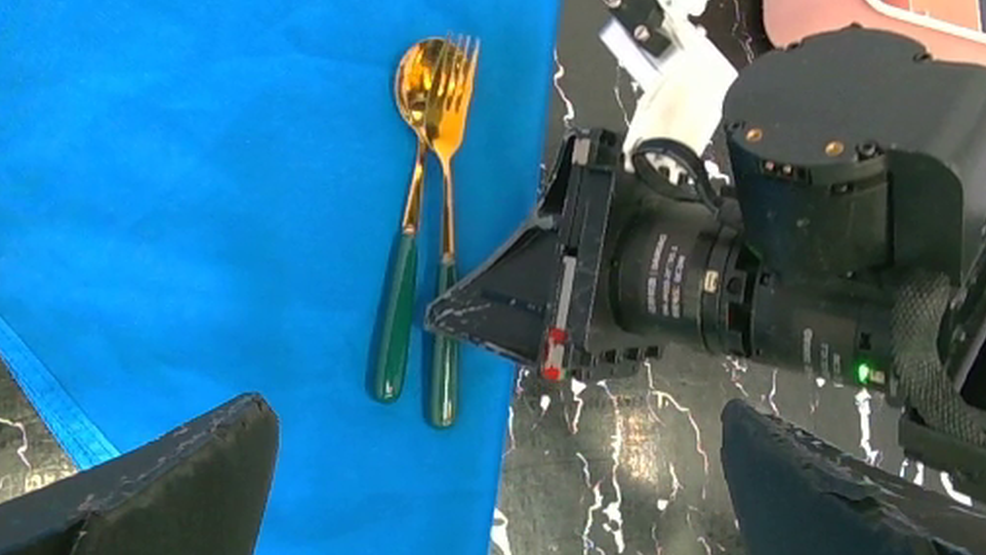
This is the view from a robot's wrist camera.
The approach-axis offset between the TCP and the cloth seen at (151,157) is 192mm.
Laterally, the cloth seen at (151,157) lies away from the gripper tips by 162mm left.
